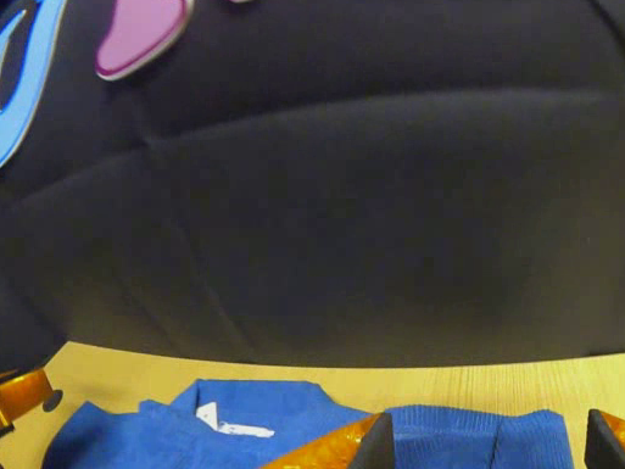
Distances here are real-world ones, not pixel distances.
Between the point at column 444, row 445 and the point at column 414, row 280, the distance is 0.121 meters.
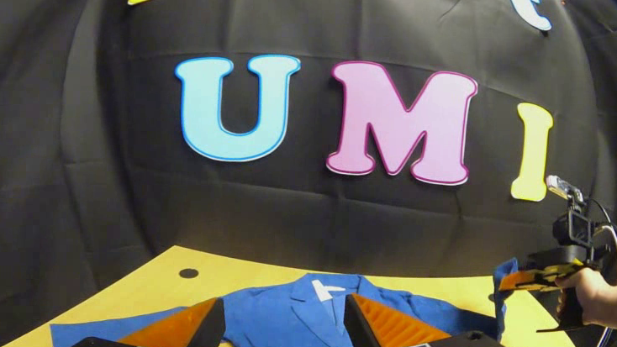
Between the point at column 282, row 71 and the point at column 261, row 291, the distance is 0.568 meters.
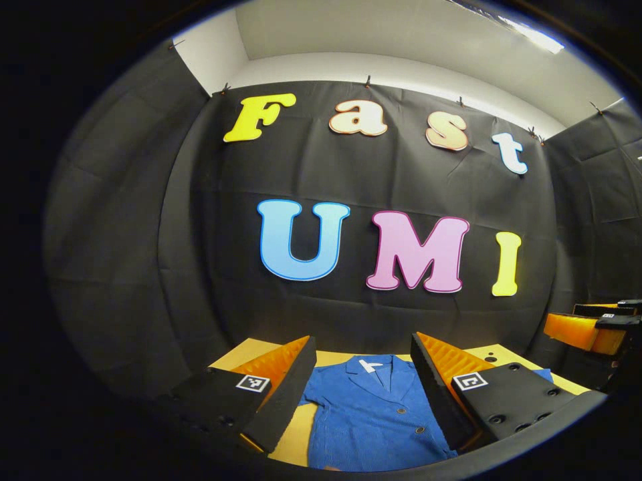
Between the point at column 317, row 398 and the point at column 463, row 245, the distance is 0.741 meters.
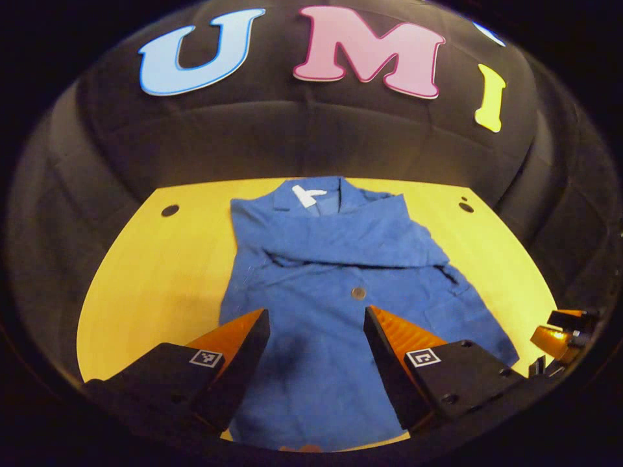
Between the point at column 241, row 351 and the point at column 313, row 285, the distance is 0.204 meters.
